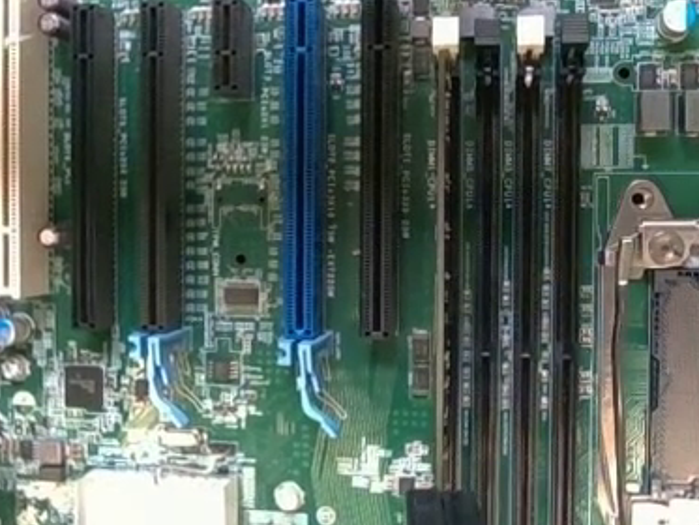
> How far back from the lens is point <557, 147>?
~7.4 inches
> Please estimate how far point <298, 338> lies from point <12, 199>.
~3.4 inches
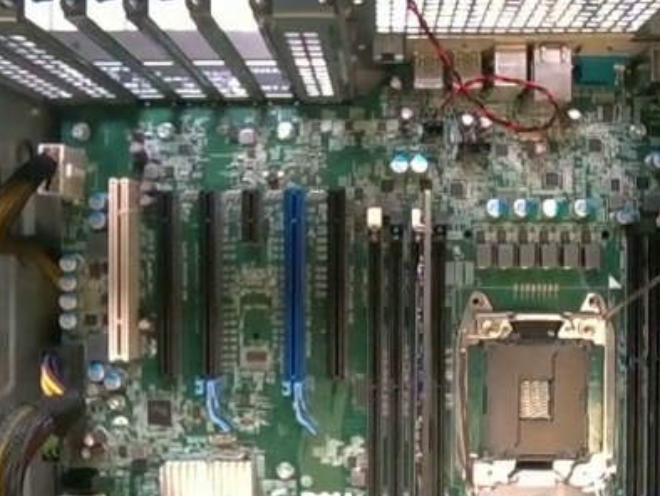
> How far back from the lens is point <300, 93>?
~12.2 inches
> Please estimate how far point <402, 10> lies from point <148, 428>.
~8.9 inches
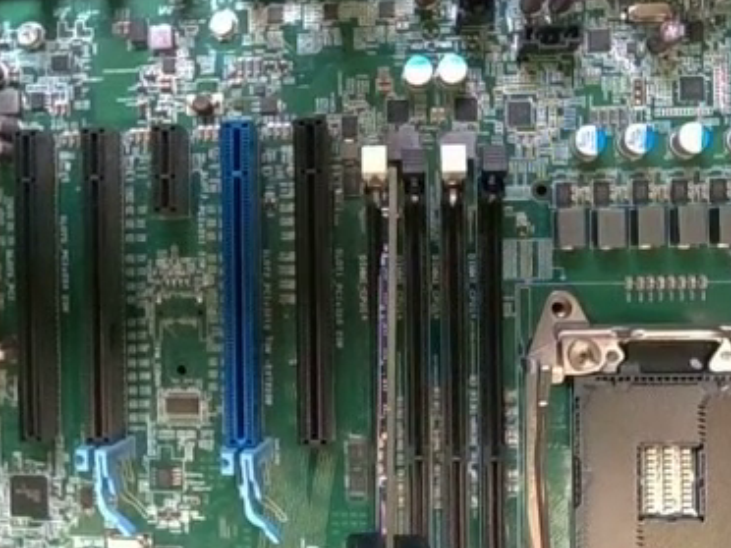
> How far back from the lens is point <425, 73>?
~8.3 inches
> Please estimate how far point <246, 69> lies from the motherboard at pixel <189, 354>.
~3.3 inches
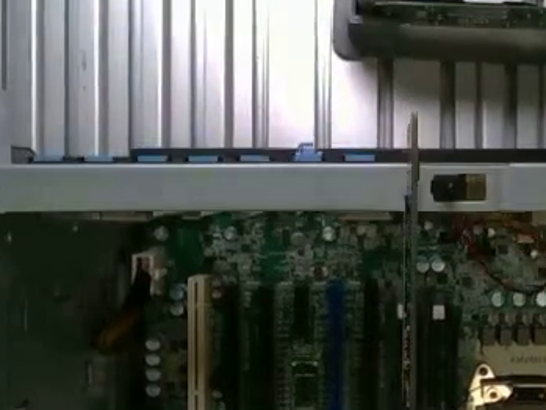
> How far back from the lens is point <169, 402>?
~15.1 inches
> Please estimate how far point <531, 341> lies from the motherboard at pixel <285, 343>.
~5.9 inches
